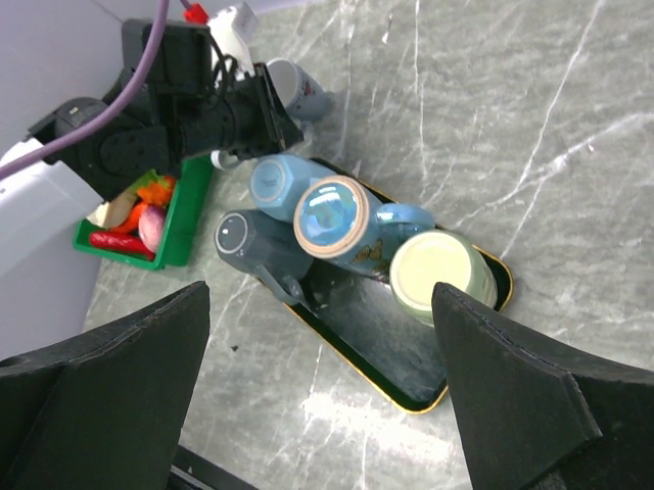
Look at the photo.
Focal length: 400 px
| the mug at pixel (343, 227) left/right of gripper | Right |
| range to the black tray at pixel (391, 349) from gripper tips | 32.3cm |
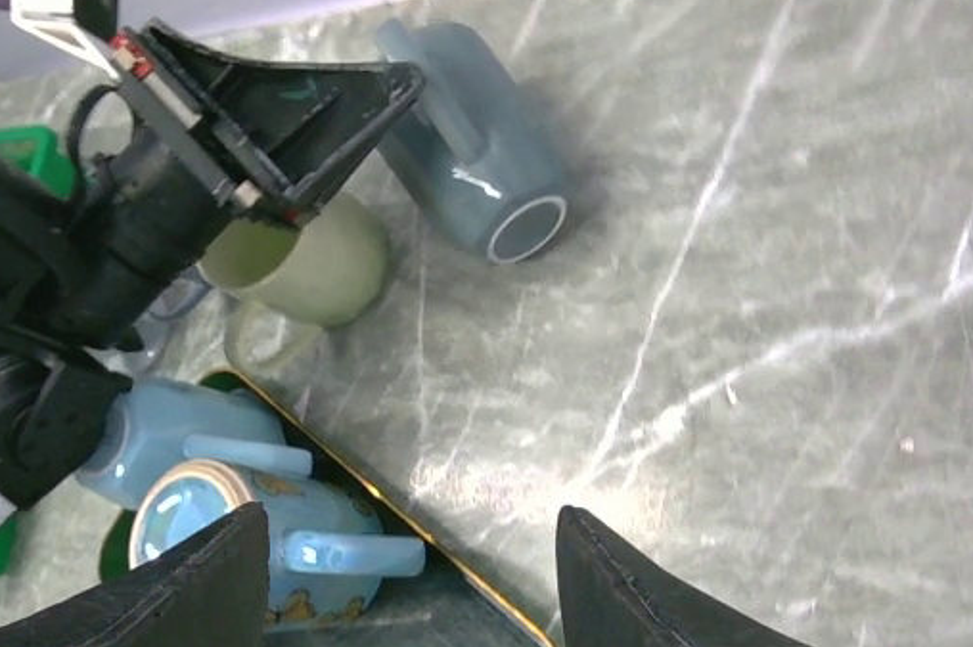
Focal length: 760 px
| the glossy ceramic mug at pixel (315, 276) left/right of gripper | Left |
